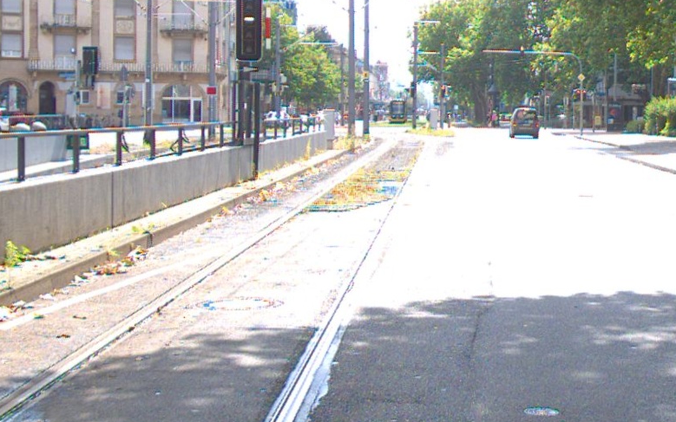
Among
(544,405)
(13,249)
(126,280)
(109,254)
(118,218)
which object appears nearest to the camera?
(544,405)

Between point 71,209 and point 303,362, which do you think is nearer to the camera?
point 303,362

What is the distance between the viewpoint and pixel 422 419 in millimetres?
7113

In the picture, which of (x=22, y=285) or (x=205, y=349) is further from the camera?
(x=22, y=285)

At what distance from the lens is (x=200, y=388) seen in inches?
309

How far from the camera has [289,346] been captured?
9.35 metres

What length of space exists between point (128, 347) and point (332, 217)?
1114 centimetres

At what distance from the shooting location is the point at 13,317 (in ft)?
35.1

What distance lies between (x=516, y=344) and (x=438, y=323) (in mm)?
963

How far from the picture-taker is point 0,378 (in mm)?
8543

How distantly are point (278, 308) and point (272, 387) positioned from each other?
3.01 m

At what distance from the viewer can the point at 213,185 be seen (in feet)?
77.8

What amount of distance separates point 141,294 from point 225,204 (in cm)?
930

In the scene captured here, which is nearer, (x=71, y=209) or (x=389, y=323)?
(x=389, y=323)

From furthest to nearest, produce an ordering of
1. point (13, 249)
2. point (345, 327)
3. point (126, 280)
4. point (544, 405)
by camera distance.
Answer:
point (126, 280) > point (13, 249) > point (345, 327) > point (544, 405)

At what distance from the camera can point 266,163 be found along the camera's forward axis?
30697mm

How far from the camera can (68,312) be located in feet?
36.0

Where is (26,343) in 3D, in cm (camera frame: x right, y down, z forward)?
(-201, 82, 961)

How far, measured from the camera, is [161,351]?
30.1 ft

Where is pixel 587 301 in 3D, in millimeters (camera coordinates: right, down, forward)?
(2049, 717, 11495)

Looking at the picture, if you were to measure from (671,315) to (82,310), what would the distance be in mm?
4507

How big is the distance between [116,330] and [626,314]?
3.77 m

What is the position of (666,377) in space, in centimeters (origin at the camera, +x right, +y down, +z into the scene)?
(196, 96, 827)
